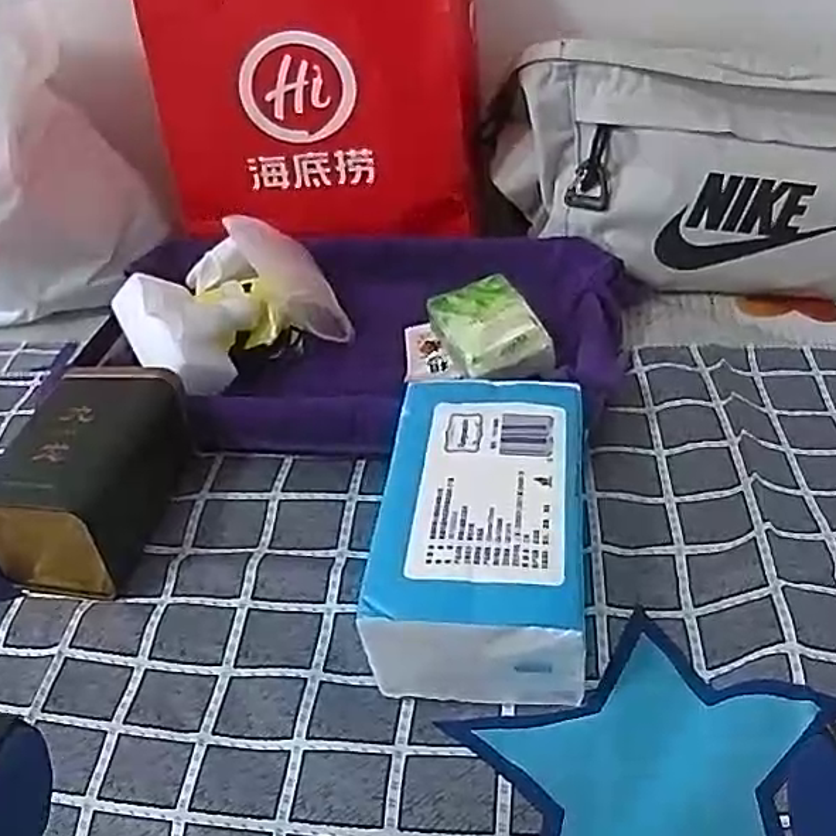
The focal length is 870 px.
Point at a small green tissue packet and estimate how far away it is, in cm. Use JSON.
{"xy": [492, 330], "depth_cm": 50.9}
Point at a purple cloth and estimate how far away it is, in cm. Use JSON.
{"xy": [391, 348], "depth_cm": 57.1}
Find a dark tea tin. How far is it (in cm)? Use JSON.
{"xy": [79, 490], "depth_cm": 39.5}
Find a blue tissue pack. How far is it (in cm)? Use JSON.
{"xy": [490, 532], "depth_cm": 35.9}
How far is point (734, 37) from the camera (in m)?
0.61
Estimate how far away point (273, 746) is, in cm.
34.9
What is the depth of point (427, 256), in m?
0.62
